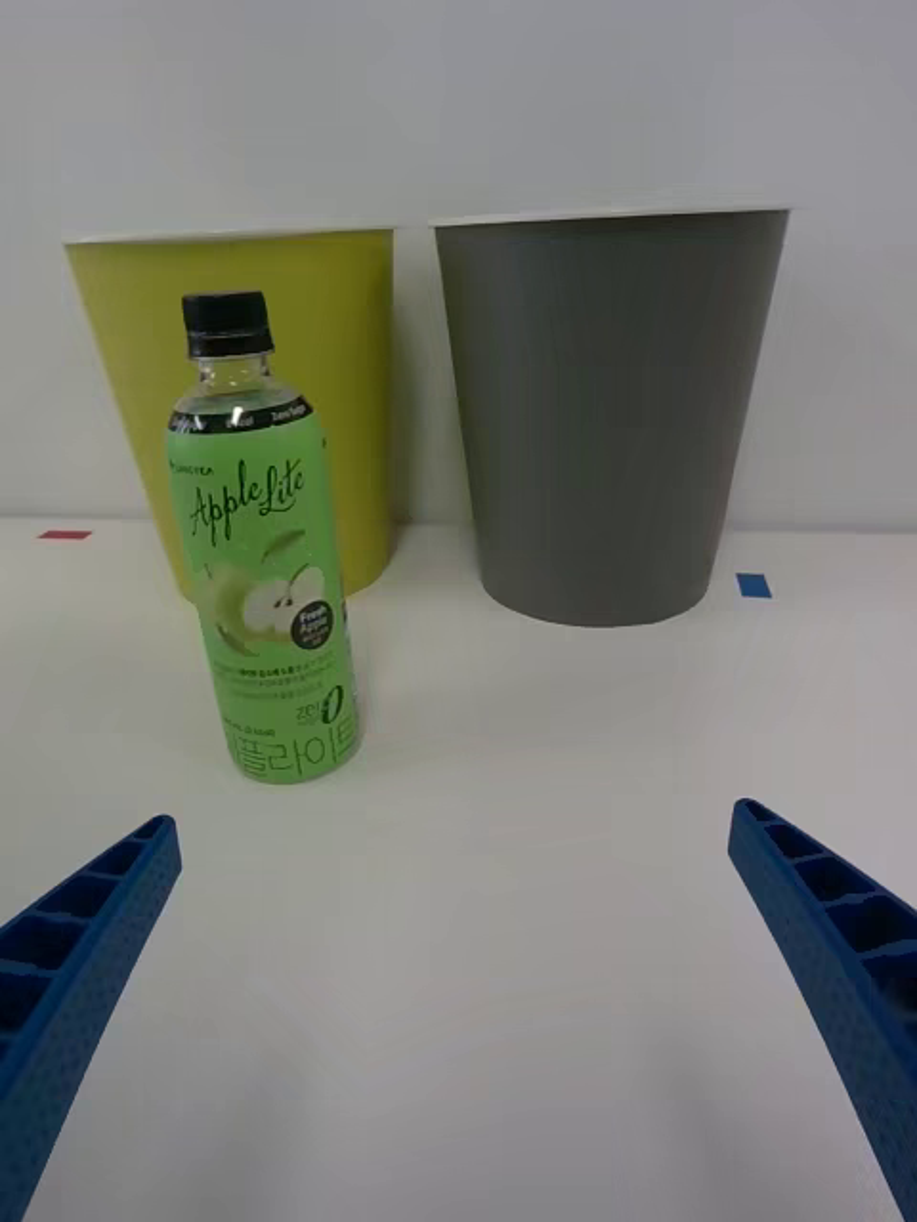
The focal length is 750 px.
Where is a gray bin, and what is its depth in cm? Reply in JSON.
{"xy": [602, 409], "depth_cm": 40.0}
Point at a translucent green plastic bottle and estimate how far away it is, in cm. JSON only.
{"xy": [249, 485], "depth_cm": 27.7}
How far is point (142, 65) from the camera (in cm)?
49.7
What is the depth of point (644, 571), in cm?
45.2
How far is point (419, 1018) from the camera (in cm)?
24.0
